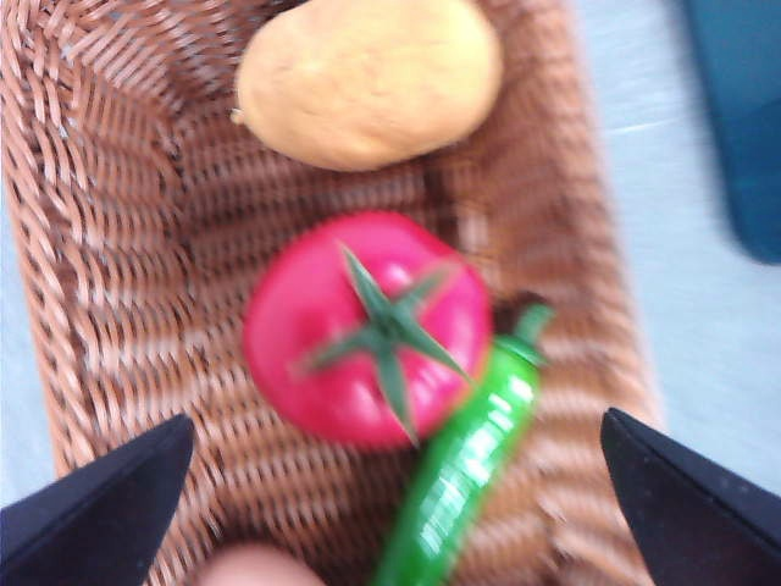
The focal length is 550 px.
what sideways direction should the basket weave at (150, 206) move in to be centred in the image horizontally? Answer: right
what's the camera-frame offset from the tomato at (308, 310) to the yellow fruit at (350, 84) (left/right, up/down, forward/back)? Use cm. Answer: right by 1.2 cm; up by 7.2 cm; forward by 0.8 cm
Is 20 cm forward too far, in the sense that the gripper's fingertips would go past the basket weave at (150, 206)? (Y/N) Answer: Y
